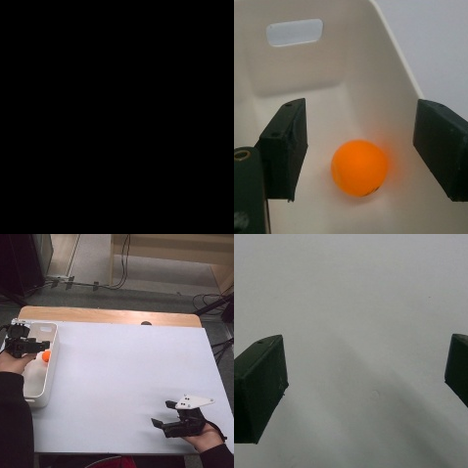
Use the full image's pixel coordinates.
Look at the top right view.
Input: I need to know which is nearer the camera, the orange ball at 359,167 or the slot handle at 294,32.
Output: The orange ball.
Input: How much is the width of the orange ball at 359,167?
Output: 4.5 centimeters.
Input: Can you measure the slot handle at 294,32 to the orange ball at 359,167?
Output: 17.2 centimeters.
